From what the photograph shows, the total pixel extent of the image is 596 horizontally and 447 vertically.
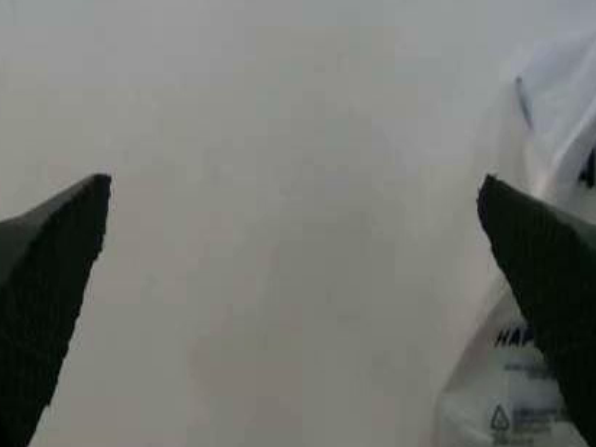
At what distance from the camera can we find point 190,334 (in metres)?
0.501

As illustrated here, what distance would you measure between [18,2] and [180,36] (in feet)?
0.528

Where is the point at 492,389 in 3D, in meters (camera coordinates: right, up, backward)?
(0.196, -0.126, -0.503)

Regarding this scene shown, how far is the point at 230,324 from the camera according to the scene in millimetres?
499

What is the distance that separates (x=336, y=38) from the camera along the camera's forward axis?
0.432 m

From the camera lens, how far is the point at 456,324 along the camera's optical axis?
1.651 feet

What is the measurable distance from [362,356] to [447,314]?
9.2cm

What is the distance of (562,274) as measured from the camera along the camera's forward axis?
0.345ft

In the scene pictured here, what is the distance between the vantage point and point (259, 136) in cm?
45.3

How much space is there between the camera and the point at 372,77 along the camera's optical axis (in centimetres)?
44.1

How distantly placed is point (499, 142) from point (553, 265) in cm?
38.1

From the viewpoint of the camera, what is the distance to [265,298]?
1.614ft

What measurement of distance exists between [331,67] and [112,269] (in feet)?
0.902

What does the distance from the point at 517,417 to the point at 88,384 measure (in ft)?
1.502

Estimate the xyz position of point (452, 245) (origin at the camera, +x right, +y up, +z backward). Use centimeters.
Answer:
(15.1, -1.5, -48.1)

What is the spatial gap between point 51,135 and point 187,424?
10.94 inches

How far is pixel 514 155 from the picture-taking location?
18.20 inches

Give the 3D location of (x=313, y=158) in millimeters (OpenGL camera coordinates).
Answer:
(14, 48, -458)
